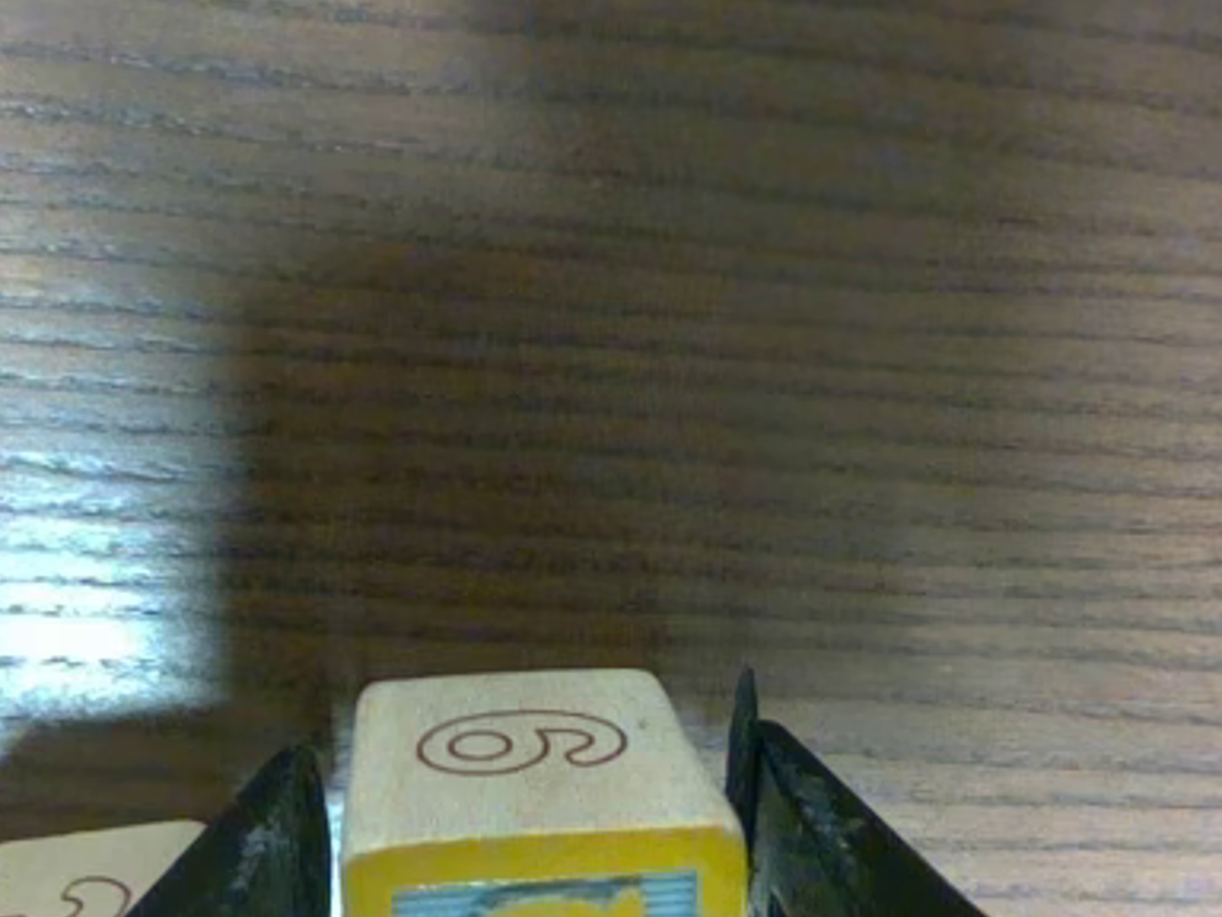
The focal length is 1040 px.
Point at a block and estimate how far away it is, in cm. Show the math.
Position in the image: (542, 842)
Endpoints: (345, 850), (743, 850)
Apparent size = 743 − 345 = 398 px
True size ≈ 3.0 cm
Distance = focal length × true size ÷ apparent size = 1040 × 3.0 ÷ 398 = 7.8 cm
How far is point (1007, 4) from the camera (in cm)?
9.6
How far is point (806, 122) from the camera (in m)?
0.096
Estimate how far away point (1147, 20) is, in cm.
9.7
